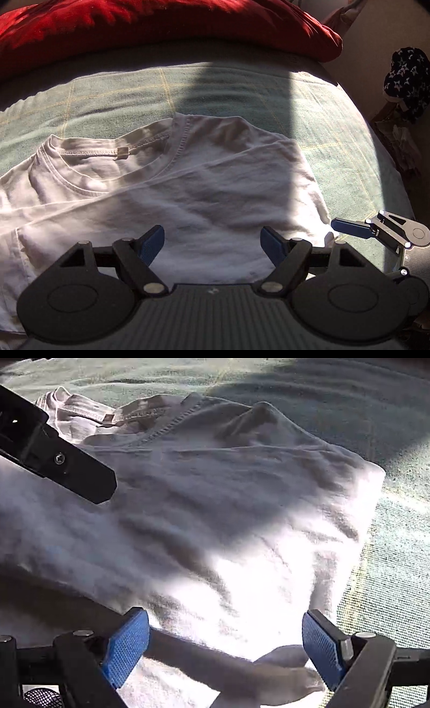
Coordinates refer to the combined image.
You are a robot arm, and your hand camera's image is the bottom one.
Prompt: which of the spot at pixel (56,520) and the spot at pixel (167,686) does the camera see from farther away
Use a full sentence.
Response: In terms of distance to the camera, between the spot at pixel (56,520) and the spot at pixel (167,686) the larger belongs to the spot at pixel (56,520).

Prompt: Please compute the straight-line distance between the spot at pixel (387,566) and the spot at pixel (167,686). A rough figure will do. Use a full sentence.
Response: The real-world distance between the spot at pixel (387,566) and the spot at pixel (167,686) is approximately 14 centimetres.

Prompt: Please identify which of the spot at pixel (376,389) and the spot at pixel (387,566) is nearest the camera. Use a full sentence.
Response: The nearer to the camera, of the spot at pixel (376,389) and the spot at pixel (387,566), is the spot at pixel (387,566).

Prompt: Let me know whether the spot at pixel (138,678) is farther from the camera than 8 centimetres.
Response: yes

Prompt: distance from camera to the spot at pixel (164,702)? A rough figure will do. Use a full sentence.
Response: The distance from the camera to the spot at pixel (164,702) comes out to 16 centimetres.

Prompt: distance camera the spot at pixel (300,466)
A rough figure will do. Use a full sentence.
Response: Along the camera's viewing axis, the spot at pixel (300,466) is 24 centimetres out.

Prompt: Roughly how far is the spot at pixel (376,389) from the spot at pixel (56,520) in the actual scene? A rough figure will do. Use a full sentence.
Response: The distance separating the spot at pixel (376,389) and the spot at pixel (56,520) is roughly 31 centimetres.

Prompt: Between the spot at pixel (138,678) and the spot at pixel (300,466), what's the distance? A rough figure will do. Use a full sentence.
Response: The spot at pixel (138,678) and the spot at pixel (300,466) sit about 16 centimetres from each other.

